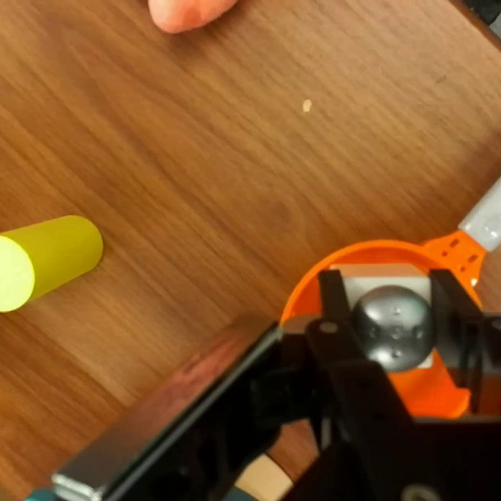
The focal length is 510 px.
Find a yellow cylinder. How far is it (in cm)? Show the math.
Location: (20, 261)
Edges: (24, 227), (42, 295)
Apparent size = √((42 - 24)² + (295 - 227)²) = 70 px
Real size ≈ 2.9 cm
Depth = focal length · real size / apparent size = 510 · 2.9 / 70 = 21.1 cm
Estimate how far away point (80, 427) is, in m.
0.276
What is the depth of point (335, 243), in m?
0.243
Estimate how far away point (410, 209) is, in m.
0.237
